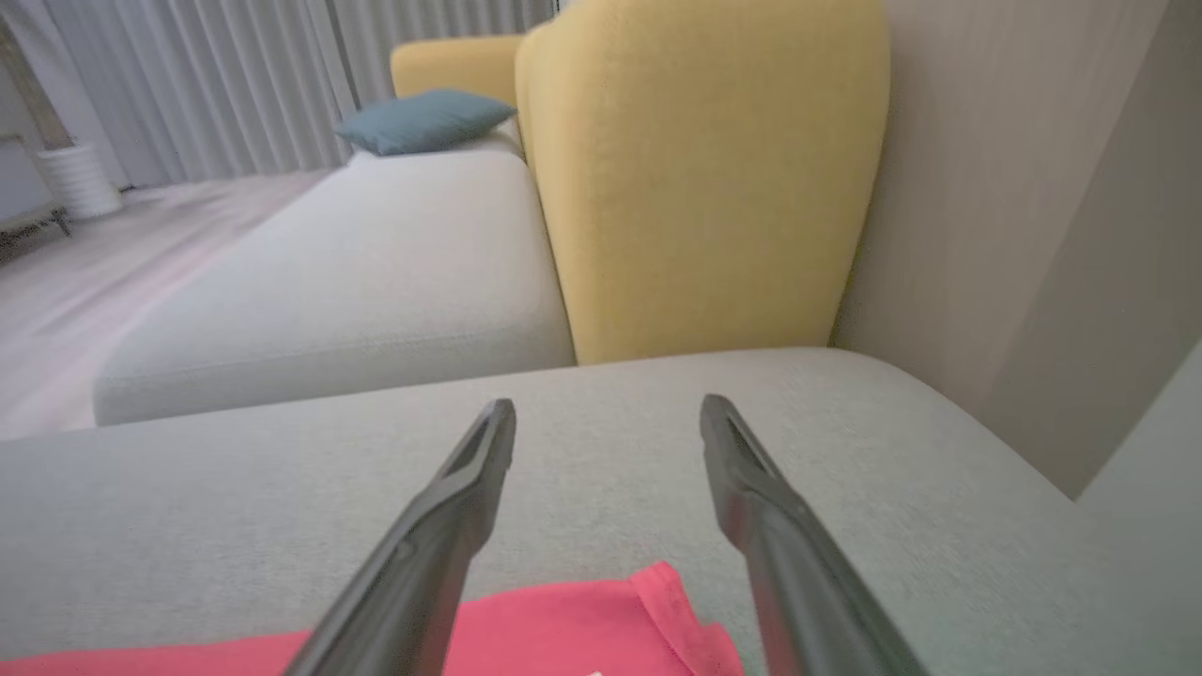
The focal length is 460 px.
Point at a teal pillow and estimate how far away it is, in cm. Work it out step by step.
Location: (423, 123)
Edges: (347, 141), (506, 103)
Size in pixels = √((506 − 347)² + (141 − 103)²) = 163 px
Actual size ≈ 53.2 cm
Distance from the camera = focal length × actual size ÷ size in pixels = 460 × 53.2 ÷ 163 = 150.1 cm
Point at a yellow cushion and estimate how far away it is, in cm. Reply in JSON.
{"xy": [702, 104], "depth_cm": 38.0}
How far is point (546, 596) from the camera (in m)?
0.21
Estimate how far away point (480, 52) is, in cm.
228.1
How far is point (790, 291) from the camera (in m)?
0.49
